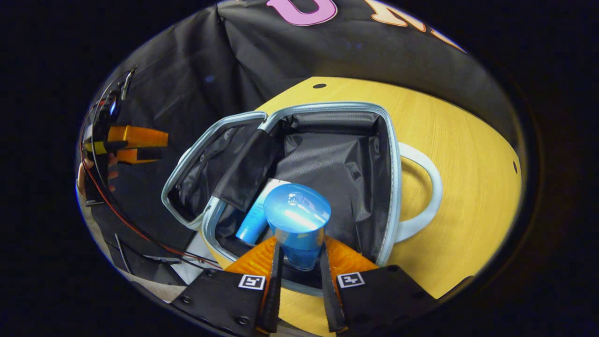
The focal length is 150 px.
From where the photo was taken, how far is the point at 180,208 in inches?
10.41

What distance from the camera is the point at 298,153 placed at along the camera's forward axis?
0.293 m

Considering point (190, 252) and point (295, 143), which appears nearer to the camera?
point (295, 143)

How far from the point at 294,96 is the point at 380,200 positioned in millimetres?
532

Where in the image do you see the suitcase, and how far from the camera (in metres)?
[337, 140], 0.285 metres

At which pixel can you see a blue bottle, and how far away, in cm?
(297,224), 7.8 cm

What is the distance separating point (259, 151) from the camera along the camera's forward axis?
10.42 inches

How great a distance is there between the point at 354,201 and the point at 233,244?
0.211 m

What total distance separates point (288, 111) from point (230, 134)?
0.184m

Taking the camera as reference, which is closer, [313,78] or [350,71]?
[350,71]

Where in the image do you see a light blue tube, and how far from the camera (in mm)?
(255, 222), 226 mm

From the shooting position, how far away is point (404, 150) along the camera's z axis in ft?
0.648

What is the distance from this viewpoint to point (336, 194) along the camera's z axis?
0.232 metres

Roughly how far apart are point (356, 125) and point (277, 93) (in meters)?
0.730

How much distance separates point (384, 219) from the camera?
0.456 ft

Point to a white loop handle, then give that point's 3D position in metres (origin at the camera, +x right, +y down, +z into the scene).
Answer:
(421, 196), at (0.207, 0.043, 0.186)

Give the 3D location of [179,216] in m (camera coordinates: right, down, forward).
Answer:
(-0.255, 0.103, 0.231)

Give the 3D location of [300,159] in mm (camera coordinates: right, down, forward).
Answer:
(2, -32, 283)

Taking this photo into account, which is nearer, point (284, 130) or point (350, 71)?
point (284, 130)

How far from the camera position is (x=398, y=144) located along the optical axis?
205 millimetres

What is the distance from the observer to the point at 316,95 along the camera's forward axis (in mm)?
466
